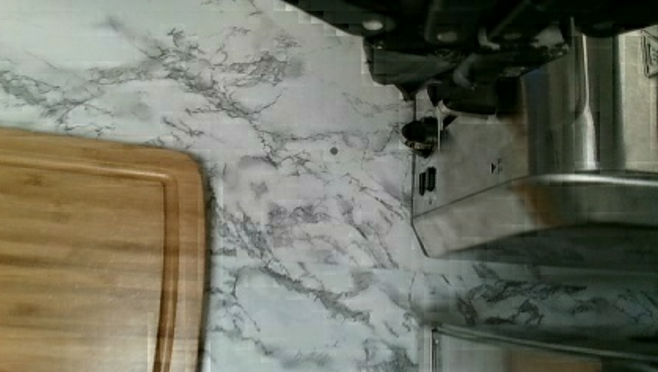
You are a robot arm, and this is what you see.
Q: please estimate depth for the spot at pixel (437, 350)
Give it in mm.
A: 290 millimeters
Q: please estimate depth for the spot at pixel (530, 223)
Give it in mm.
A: 227 millimeters
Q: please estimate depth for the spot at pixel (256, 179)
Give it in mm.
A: 362 millimeters
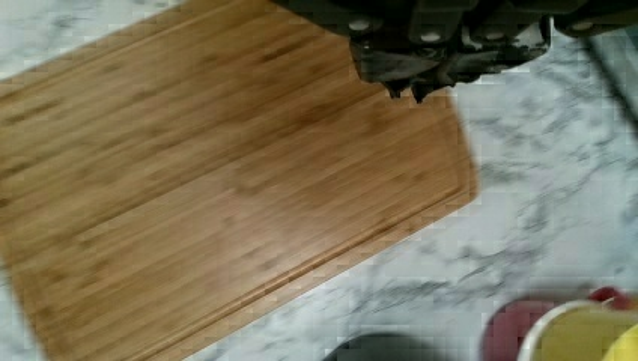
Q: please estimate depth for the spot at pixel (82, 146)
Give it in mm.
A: 416 millimeters
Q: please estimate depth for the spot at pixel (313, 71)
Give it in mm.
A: 445 millimeters
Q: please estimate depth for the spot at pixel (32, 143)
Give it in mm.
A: 415 millimeters
